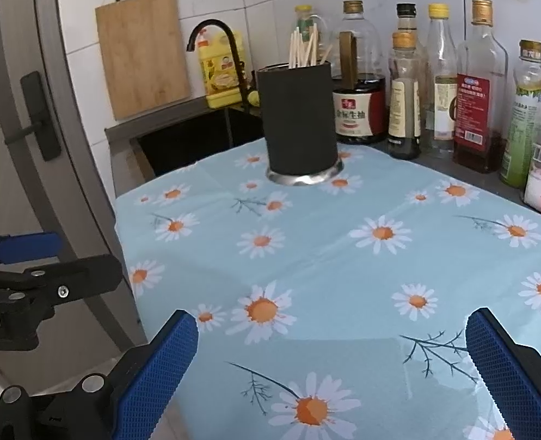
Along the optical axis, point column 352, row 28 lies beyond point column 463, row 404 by 31.1 centimetres.
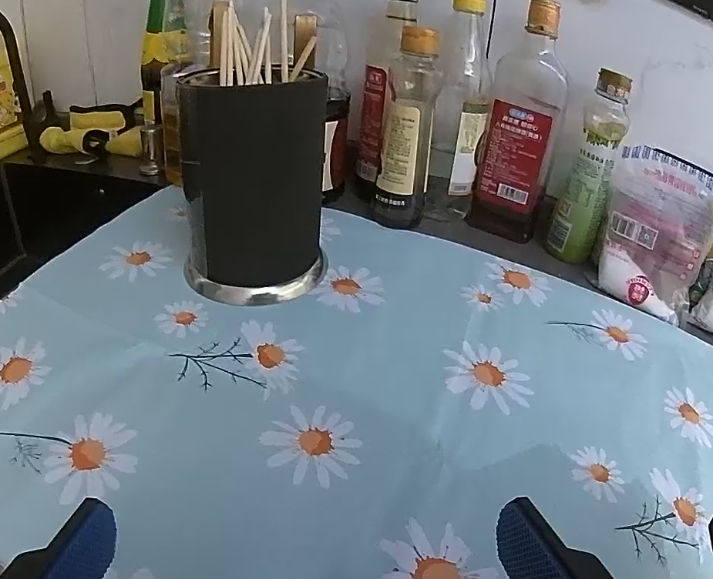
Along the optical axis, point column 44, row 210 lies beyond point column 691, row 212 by 27.0 centimetres.
